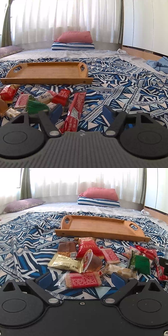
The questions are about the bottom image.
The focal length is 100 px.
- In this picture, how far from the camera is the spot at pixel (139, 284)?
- 3 inches.
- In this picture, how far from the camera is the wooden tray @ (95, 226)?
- 17 inches.
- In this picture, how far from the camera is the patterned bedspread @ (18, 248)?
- 9 inches.
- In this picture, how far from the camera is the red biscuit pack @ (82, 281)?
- 6 inches.
